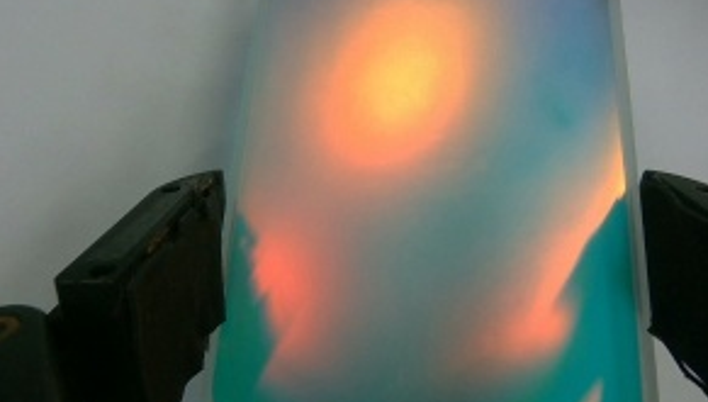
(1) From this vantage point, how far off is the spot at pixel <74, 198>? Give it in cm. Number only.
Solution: 13.3
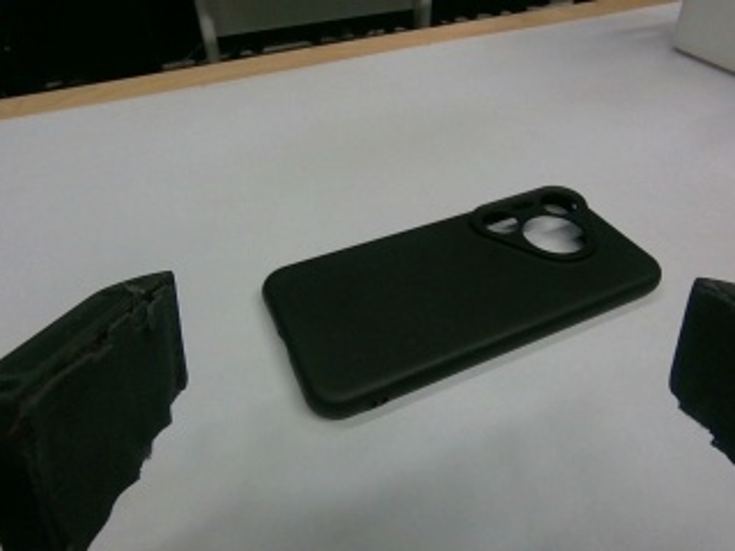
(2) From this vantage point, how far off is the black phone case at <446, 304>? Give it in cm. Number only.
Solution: 19.8
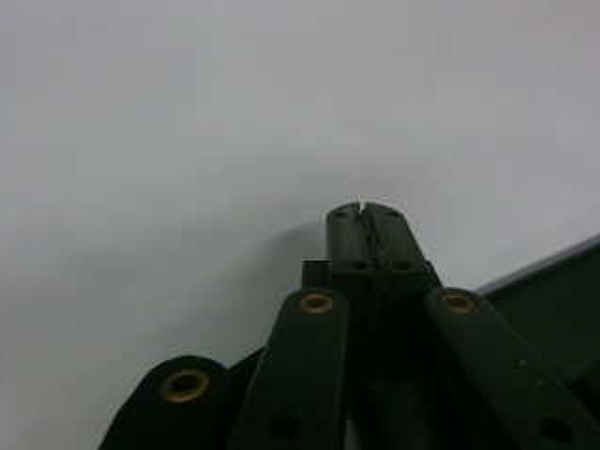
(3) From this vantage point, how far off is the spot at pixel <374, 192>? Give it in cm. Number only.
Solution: 11.8
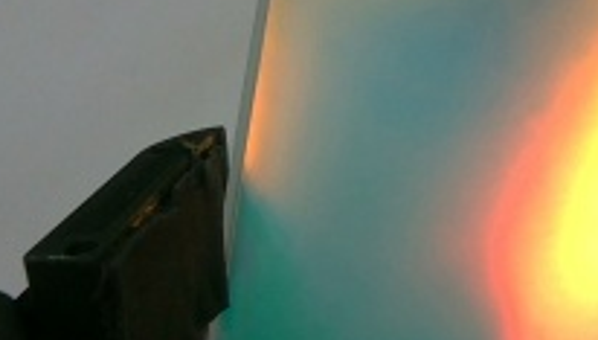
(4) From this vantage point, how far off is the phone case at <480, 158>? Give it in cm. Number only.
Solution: 8.6
